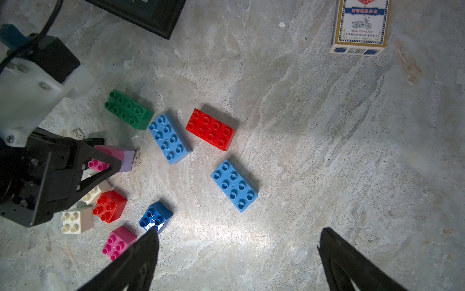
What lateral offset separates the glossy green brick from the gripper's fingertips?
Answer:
Probably 17.6 cm left.
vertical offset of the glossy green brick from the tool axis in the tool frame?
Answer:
The glossy green brick is 2.8 cm up.
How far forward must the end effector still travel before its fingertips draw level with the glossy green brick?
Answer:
About 17.7 cm.
